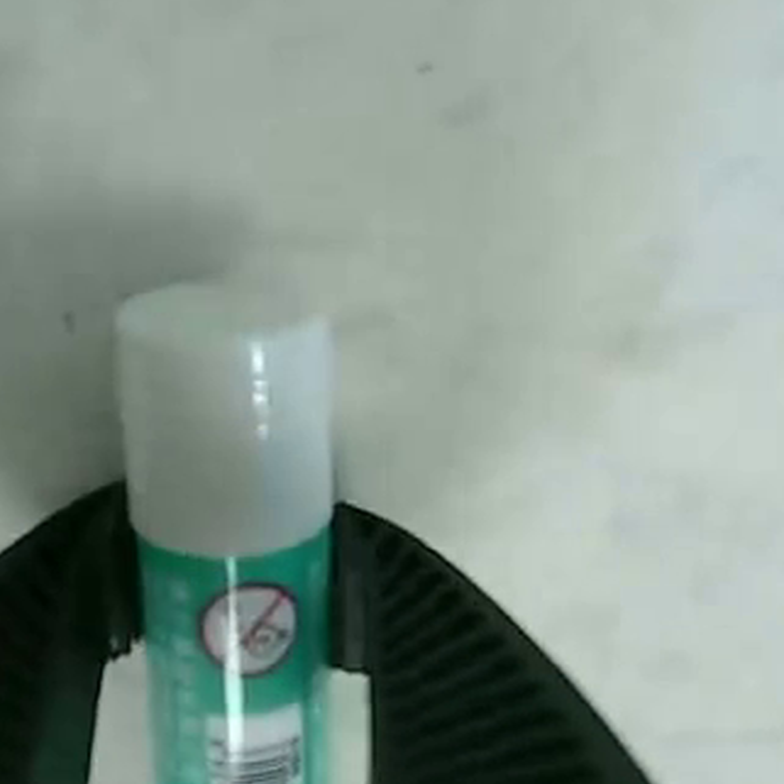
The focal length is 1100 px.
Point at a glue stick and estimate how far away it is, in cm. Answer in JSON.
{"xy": [225, 421], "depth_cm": 11.1}
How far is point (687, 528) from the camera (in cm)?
14.5
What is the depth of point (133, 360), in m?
0.113
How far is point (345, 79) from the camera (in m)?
0.124
